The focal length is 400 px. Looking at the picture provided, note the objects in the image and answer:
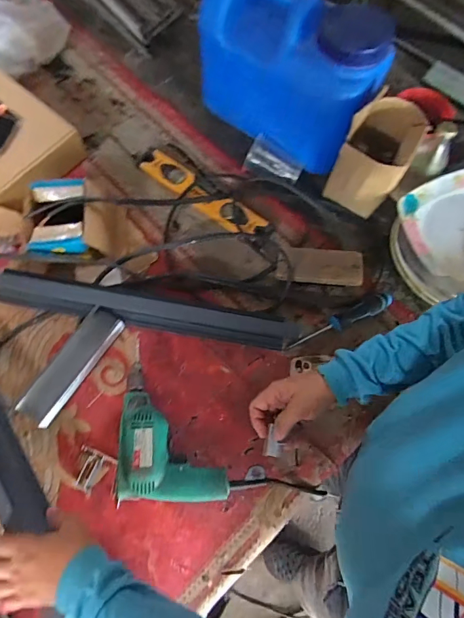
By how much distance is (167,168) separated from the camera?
0.77 metres

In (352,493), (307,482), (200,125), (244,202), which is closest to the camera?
(352,493)

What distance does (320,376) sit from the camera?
0.51 m

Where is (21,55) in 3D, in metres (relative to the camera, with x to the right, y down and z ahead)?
(-0.441, -0.532, 0.835)

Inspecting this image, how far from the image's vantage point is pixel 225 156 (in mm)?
800

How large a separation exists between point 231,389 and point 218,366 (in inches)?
1.65

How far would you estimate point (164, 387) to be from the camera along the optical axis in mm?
644

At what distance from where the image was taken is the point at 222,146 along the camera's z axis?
2.672ft

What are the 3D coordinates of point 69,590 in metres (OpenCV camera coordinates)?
(-0.166, 0.288, 0.408)

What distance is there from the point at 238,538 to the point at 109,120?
806 millimetres

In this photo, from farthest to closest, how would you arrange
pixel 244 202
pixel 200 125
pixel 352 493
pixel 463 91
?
pixel 463 91, pixel 200 125, pixel 244 202, pixel 352 493

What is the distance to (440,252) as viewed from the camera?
67.3cm

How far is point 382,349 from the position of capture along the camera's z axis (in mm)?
493

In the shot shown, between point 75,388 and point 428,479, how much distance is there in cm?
51.7

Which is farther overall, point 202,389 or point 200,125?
point 200,125

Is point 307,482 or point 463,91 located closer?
point 307,482

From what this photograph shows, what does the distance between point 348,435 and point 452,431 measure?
34.5 cm

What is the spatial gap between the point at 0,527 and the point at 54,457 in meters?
0.12

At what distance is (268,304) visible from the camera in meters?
0.69

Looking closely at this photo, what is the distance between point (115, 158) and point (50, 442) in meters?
0.53

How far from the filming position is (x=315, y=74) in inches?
26.49

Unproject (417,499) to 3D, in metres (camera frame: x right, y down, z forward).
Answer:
(0.143, 0.147, 0.307)
